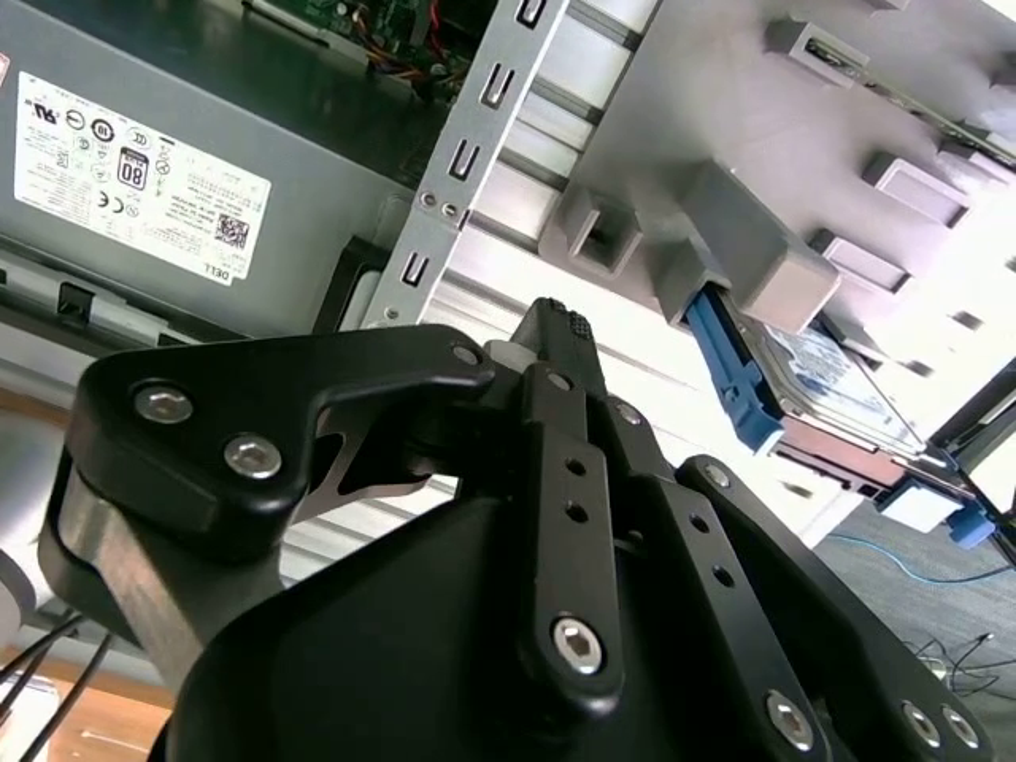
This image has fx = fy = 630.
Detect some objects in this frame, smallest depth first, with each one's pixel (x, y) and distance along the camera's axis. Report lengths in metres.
- metal computer case: [345, 154], 0.197 m
- blue drive bracket: [735, 381], 0.271 m
- silver hard drive: [813, 380], 0.282 m

